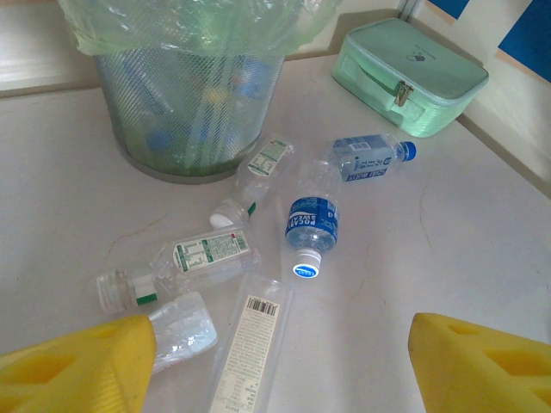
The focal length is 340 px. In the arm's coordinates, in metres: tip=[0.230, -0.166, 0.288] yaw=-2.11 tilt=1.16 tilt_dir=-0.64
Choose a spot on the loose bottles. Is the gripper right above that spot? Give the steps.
Loose bottles: pixel (207, 254)
Going straight down, the gripper lands: below the picture
Gap right in the picture ~ -0.028 m
Gap up in the picture ~ 0.150 m
Picture right, in the arm's axes = (cos(yaw), sin(yaw)) = (cos(-2.11), sin(-2.11)) = (-0.513, -0.858)
Picture up, in the arm's axes = (-sin(yaw), cos(yaw)) = (0.858, -0.513)
Move = gap right * picture right + gap up * picture up = -0.028 * (-0.513, -0.858) + 0.150 * (0.858, -0.513) = (0.143, -0.053) m
New position = tip + move = (0.230, -0.166) + (0.143, -0.053) = (0.373, -0.219) m
Distance to move = sqrt(0.143**2 + (-0.053)**2) = 0.153 m
Lined up (within 0.02 m)? 0.153 >= 0.02, so no
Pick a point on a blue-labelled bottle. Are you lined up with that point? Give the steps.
Blue-labelled bottle: pixel (312, 222)
Going straight down, the gripper lands: below the picture
Gap right in the picture ~ 0.085 m
Gap up in the picture ~ 0.205 m
Picture right, in the arm's axes = (cos(yaw), sin(yaw)) = (cos(-2.11), sin(-2.11)) = (-0.513, -0.858)
Picture up, in the arm's axes = (-sin(yaw), cos(yaw)) = (0.858, -0.513)
Move = gap right * picture right + gap up * picture up = 0.085 * (-0.513, -0.858) + 0.205 * (0.858, -0.513) = (0.132, -0.178) m
New position = tip + move = (0.230, -0.166) + (0.132, -0.178) = (0.362, -0.344) m
Distance to move = sqrt(0.132**2 + (-0.178)**2) = 0.222 m
Lined up (within 0.02 m)? 0.222 >= 0.02, so no
